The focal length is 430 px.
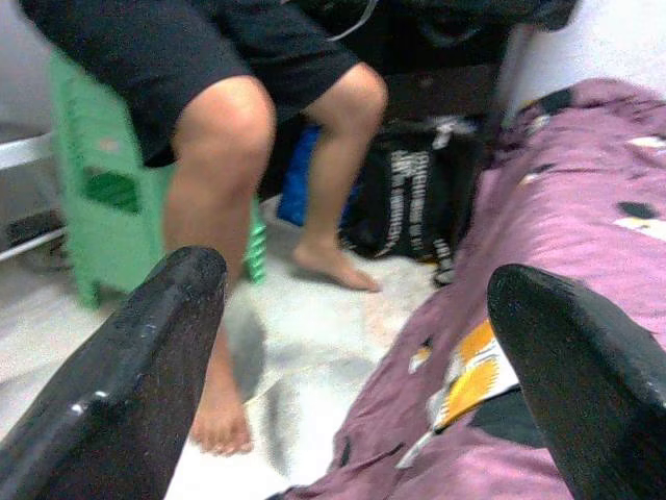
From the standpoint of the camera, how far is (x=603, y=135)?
93.6cm

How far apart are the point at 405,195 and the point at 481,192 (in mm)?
206

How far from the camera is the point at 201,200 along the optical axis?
0.55 metres

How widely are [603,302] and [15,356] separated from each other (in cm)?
106.1

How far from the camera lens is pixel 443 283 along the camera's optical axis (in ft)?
3.68

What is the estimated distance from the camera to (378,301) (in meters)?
1.06

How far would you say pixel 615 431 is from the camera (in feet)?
0.20

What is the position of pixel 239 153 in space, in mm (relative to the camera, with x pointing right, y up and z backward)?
(-120, 121, -528)

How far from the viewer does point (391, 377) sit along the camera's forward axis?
835mm

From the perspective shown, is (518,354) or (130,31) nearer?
(518,354)

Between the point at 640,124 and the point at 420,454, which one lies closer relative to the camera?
the point at 420,454

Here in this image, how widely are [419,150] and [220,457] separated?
0.85 meters

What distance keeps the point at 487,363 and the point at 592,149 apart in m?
0.68

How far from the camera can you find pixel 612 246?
1.655 feet

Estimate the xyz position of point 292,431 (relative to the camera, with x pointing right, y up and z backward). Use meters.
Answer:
(-0.074, -0.327, -0.744)

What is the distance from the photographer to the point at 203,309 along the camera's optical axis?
0.276 ft

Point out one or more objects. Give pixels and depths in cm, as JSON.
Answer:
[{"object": "green stool", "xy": [99, 199], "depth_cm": 86.7}, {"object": "black bag", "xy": [406, 203], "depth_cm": 115.5}]

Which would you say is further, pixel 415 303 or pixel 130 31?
pixel 415 303
